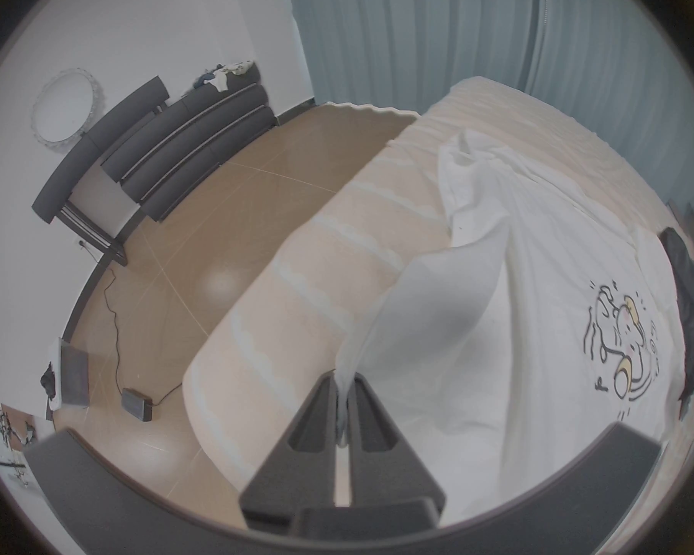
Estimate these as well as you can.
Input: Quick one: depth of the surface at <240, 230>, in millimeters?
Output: 825 mm
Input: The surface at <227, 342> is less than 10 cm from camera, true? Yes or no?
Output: No
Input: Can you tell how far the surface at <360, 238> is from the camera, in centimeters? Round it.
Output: 20 cm
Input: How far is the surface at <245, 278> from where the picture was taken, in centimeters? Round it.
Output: 71 cm
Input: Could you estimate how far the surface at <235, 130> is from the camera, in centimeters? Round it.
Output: 106 cm
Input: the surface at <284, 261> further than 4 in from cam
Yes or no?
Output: Yes
